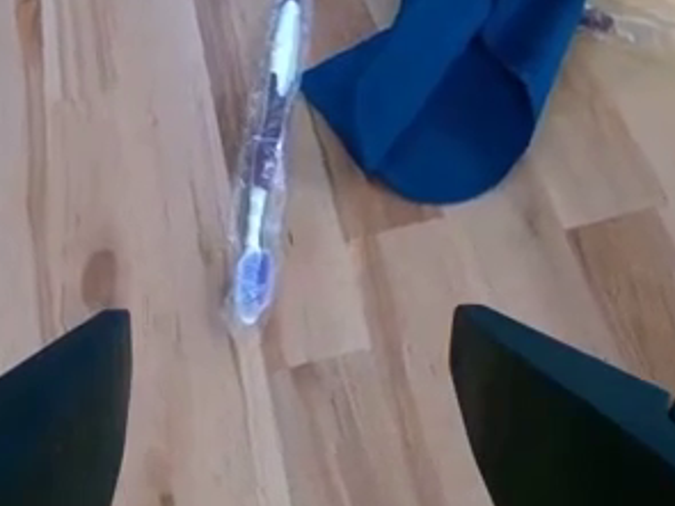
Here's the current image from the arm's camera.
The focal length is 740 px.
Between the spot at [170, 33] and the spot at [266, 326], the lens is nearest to the spot at [266, 326].
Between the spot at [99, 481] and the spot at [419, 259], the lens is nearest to the spot at [99, 481].
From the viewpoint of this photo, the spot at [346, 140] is 13.5 inches away.
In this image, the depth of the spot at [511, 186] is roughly 13.1 inches.
